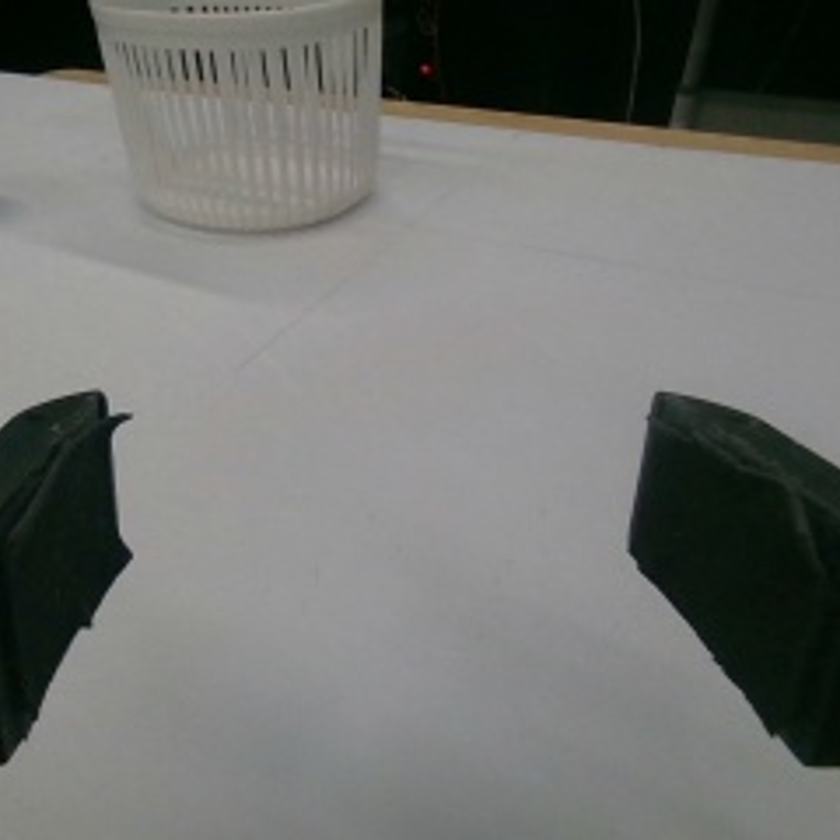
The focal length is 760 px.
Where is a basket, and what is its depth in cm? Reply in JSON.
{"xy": [246, 78], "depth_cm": 30.4}
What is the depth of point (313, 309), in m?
0.293
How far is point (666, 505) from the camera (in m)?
0.094
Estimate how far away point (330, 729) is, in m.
0.157
